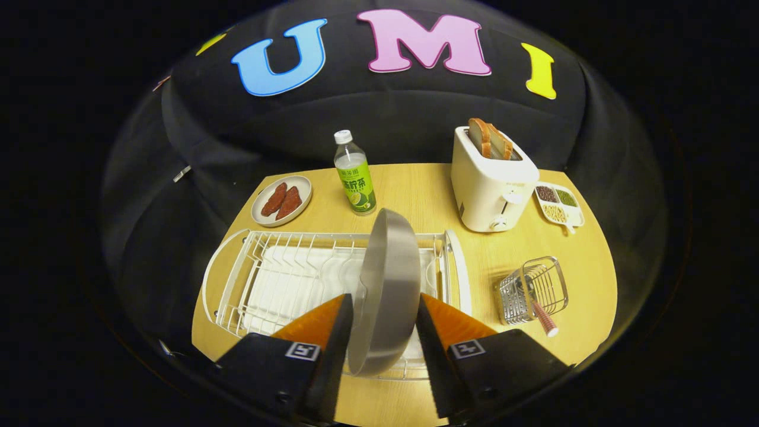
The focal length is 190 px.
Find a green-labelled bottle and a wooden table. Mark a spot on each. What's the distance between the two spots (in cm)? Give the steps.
Green-labelled bottle: pixel (354, 173), depth: about 33.1 cm
Wooden table: pixel (427, 190), depth: about 47.0 cm
Offset across the image: about 15.8 cm
Depth offset = 47.0 - 33.1 = 13.9 cm
Distance = sqrt(offset across the image^2 + depth offset^2) = sqrt(15.8^2 + 13.9^2) = 21.0 cm
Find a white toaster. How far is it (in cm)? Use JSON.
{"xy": [492, 181], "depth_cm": 25.5}
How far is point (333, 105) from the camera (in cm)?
43.3
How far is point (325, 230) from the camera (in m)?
0.412
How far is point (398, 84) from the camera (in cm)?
38.3
